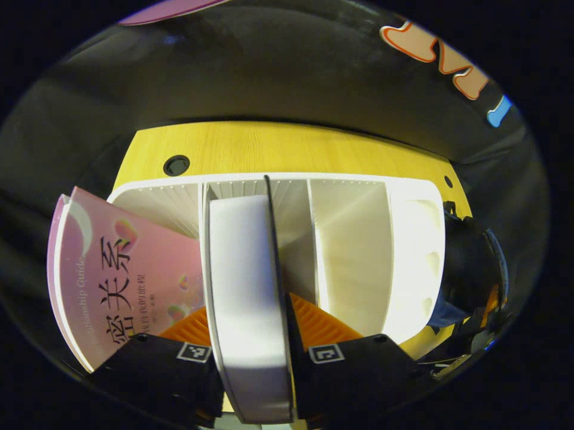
Pixel (188, 340) appears at a camera distance of seven centimetres.
Of pixel (394, 97) and pixel (225, 273), the lower depth value goes to pixel (225, 273).
Of pixel (405, 184) and pixel (356, 92), the lower depth value goes to pixel (405, 184).
Relative to the camera, pixel (338, 100) sits at a depth of twenty-nine centimetres.
The z-distance from the camera to pixel (255, 303) is nine centimetres.
